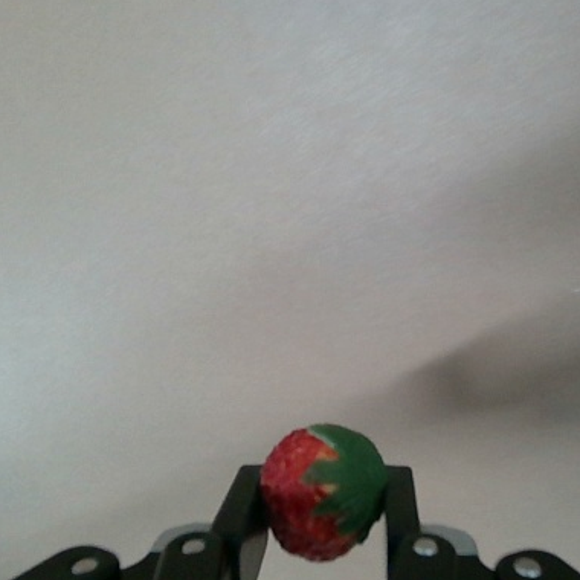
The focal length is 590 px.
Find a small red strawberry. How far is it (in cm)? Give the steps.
Location: (324, 475)
Opposite edges: (310, 426), (342, 555)
Apparent span = √((342 - 310)² + (555 - 426)²) = 133 px
True span ≈ 2.9 cm
Depth = focal length × true span / apparent span = 590 × 2.9 / 133 = 12.9 cm
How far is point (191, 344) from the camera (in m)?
0.251
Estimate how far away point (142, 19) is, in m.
0.217
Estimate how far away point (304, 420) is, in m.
0.244
